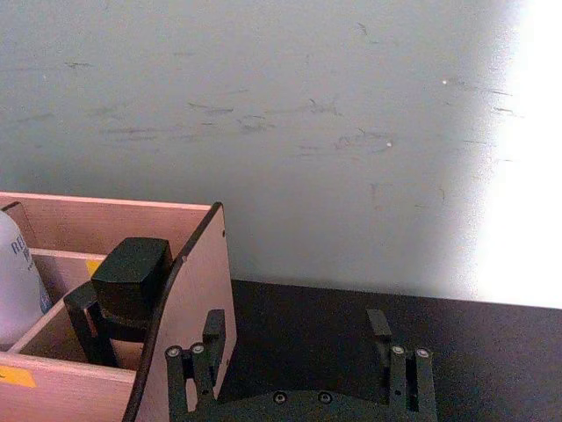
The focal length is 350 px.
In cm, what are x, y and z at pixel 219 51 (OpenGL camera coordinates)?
(-4.9, 13.2, -28.5)

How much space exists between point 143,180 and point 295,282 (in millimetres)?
196

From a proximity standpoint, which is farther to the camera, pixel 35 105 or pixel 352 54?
pixel 35 105

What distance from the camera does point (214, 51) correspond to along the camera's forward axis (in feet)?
0.936

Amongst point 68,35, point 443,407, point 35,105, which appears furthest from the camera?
point 35,105

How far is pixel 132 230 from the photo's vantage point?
26.3 centimetres

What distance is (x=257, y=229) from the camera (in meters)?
0.364

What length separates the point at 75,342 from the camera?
220 millimetres

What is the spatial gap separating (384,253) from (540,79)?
0.635 feet

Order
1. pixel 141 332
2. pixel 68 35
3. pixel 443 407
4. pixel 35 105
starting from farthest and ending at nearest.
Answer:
pixel 35 105 > pixel 68 35 > pixel 443 407 > pixel 141 332

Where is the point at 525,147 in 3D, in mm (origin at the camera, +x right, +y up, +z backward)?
(205, 53, -284)

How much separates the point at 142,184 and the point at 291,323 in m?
0.206

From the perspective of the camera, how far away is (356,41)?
26.7 cm

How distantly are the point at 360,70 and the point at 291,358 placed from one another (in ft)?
0.797

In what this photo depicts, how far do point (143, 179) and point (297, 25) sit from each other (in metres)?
0.210

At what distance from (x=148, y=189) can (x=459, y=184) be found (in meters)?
0.302

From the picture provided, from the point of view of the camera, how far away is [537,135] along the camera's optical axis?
279mm

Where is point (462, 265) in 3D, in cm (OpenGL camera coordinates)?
(18.5, -5.5, -34.5)

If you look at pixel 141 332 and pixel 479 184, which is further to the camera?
pixel 479 184

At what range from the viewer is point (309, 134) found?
30.7cm

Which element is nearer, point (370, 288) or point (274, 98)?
point (274, 98)

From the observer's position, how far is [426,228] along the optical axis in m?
0.332

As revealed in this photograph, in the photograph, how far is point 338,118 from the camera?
29.7 centimetres
